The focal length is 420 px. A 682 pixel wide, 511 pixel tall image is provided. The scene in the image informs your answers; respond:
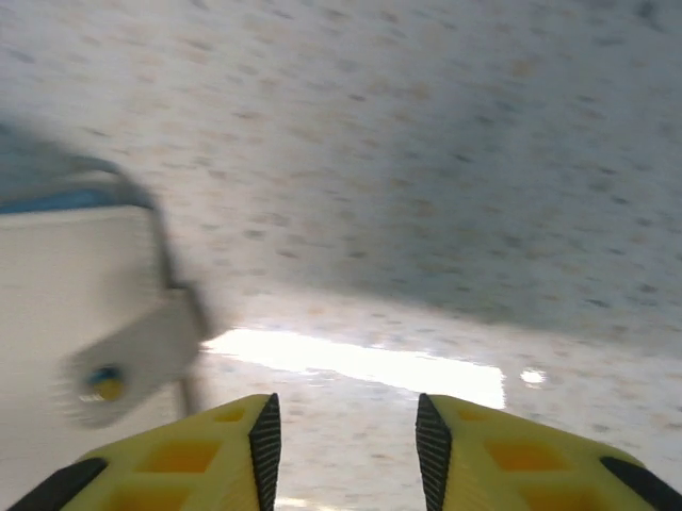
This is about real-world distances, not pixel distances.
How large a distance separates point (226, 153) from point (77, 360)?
6.9cm

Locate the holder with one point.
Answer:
(75, 293)

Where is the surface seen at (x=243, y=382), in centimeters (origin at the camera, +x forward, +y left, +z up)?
(14.1, 3.4, -4.2)

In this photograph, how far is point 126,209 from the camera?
0.134m

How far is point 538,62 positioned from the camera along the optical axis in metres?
0.098

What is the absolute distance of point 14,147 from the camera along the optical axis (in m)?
0.139

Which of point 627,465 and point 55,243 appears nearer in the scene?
point 627,465

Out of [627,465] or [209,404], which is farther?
[209,404]

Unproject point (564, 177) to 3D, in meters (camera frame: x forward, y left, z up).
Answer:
(0.103, -0.055, 0.020)

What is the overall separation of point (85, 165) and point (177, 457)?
0.106 meters

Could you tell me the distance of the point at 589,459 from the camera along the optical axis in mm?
62

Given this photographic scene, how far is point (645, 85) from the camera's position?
3.70 inches

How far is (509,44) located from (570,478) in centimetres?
9.2

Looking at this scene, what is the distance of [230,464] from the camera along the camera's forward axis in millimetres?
62

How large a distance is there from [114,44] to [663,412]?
186 mm

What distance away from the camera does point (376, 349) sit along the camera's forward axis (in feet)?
0.415

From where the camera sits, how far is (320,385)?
0.441ft

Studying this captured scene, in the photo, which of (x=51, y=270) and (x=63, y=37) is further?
(x=51, y=270)
